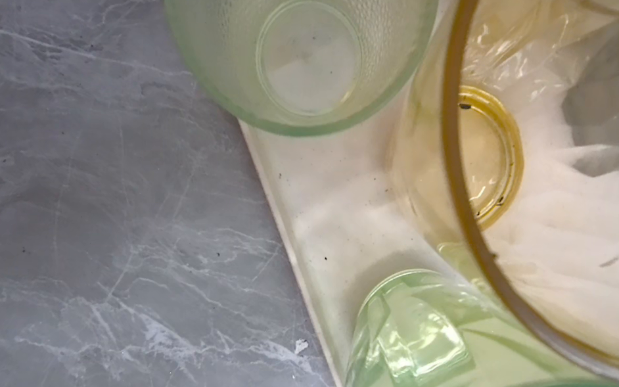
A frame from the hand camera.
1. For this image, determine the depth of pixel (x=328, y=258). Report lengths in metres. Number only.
0.207
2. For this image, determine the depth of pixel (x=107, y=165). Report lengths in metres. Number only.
0.215
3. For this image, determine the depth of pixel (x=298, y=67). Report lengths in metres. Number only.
0.204
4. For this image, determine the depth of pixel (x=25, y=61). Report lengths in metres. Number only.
0.216
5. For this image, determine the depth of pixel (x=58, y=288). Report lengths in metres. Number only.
0.218
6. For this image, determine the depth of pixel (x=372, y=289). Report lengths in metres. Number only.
0.206
